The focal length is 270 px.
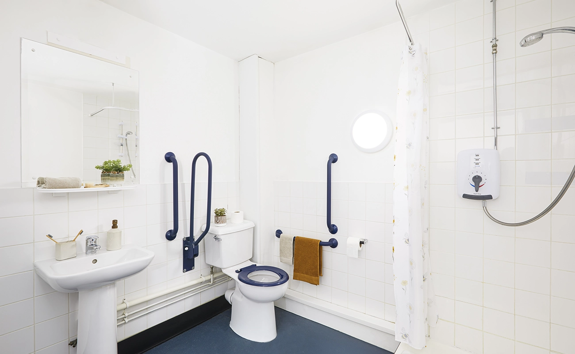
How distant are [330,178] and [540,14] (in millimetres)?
1557

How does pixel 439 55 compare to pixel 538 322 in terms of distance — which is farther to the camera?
pixel 439 55

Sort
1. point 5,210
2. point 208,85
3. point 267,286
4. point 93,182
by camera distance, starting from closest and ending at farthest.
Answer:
point 5,210, point 93,182, point 267,286, point 208,85

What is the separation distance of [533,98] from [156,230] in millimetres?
2579

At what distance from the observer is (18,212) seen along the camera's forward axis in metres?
1.46

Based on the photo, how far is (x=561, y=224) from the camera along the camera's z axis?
4.76 feet

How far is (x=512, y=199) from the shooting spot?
157 centimetres

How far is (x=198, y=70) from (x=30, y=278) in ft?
5.99

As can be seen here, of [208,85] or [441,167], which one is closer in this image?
[441,167]

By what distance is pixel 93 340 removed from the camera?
1.49 m

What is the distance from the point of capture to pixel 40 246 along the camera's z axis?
153cm

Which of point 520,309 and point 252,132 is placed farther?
point 252,132

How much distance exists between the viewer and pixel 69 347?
1.63 metres

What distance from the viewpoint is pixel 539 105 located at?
59.3 inches

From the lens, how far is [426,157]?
5.63 ft

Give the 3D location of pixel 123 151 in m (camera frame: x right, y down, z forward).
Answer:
(-1.12, -0.17, 1.85)

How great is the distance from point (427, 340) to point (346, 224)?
3.08ft

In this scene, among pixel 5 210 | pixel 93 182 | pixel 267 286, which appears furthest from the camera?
pixel 267 286

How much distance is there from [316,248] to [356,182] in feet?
2.14

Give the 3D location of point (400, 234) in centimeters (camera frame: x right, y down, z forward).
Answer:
(69, 36, 167)

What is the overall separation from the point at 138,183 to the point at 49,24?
105cm

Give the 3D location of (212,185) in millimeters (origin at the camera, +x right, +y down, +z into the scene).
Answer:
(-670, 77, 2404)

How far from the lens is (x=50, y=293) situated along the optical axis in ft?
5.09
